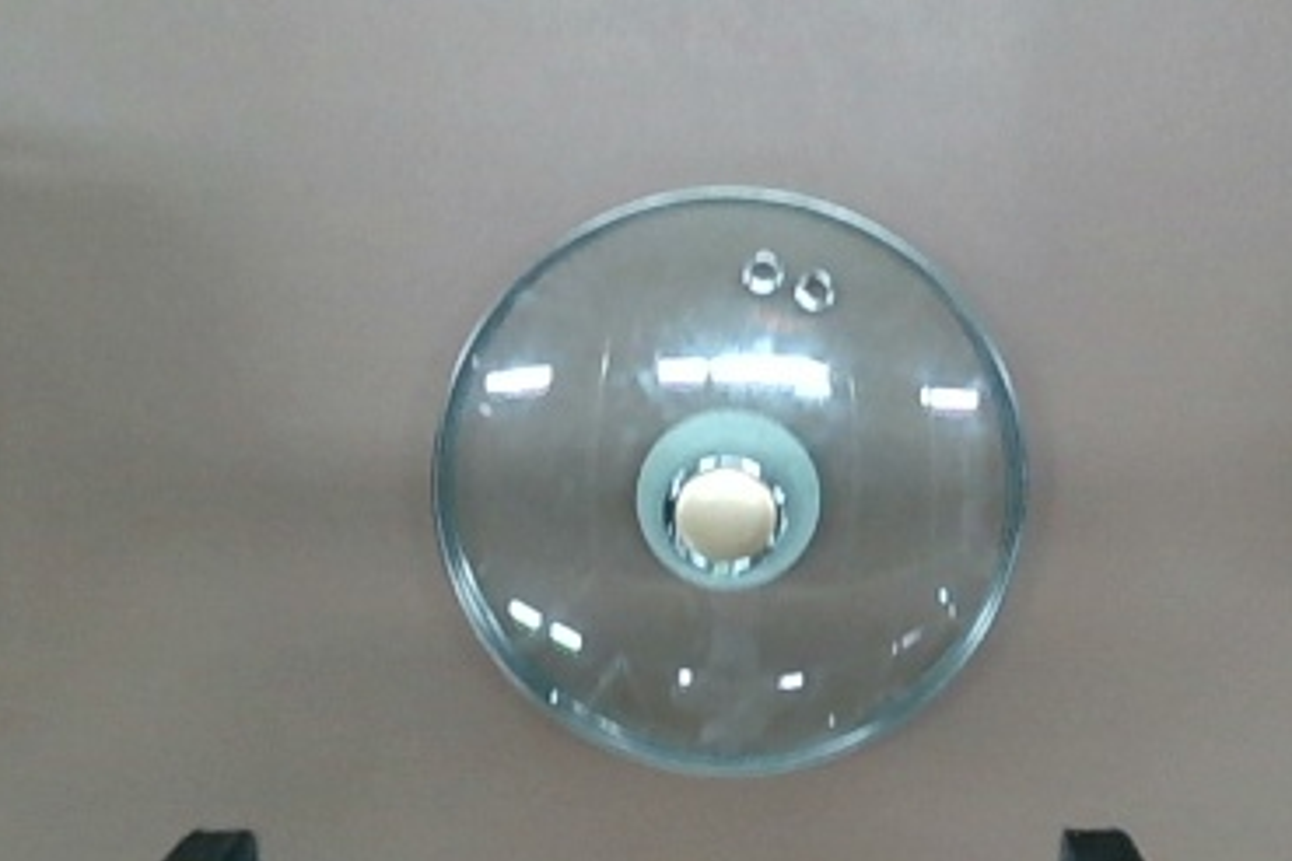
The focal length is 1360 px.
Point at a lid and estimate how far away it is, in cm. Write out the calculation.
Location: (733, 456)
Edge pixels: (525, 276), (936, 687)
Size in the image = √((936 − 525)² + (687 − 276)²) = 581 px
True size ≈ 23.8 cm
Depth = focal length × true size ÷ size in the image = 1360 × 23.8 ÷ 581 = 55.7 cm
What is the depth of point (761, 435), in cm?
52.4
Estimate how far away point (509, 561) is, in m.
0.558
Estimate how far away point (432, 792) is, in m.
0.569
